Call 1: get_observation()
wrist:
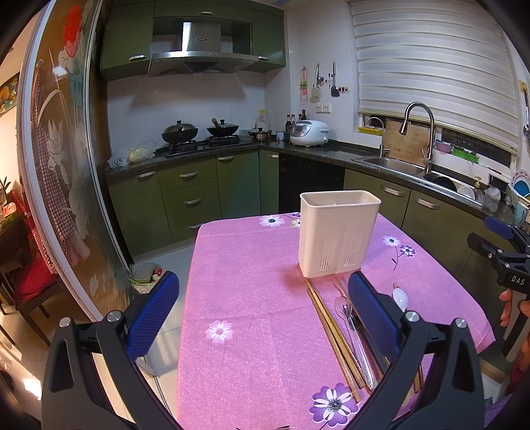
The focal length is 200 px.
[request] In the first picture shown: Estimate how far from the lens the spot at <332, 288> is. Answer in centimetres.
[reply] ~35.2 cm
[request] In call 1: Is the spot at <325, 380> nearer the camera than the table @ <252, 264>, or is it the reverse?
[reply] The spot at <325, 380>
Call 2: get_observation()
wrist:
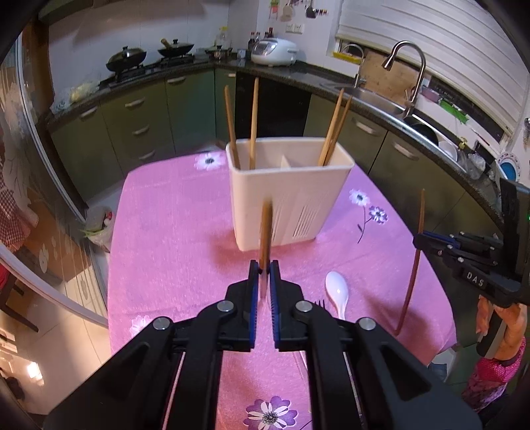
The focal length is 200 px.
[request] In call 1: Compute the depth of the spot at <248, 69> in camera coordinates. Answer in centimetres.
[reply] ~180.6 cm
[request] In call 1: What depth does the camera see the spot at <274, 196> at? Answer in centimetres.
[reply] ~171.9 cm
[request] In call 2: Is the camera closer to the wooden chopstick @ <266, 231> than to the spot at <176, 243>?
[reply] Yes
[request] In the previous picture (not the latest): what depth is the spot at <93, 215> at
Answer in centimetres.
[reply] ~78.8 cm
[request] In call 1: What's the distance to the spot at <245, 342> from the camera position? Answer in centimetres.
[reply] ~26.0 cm
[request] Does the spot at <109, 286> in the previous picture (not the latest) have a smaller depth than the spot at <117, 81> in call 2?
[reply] Yes
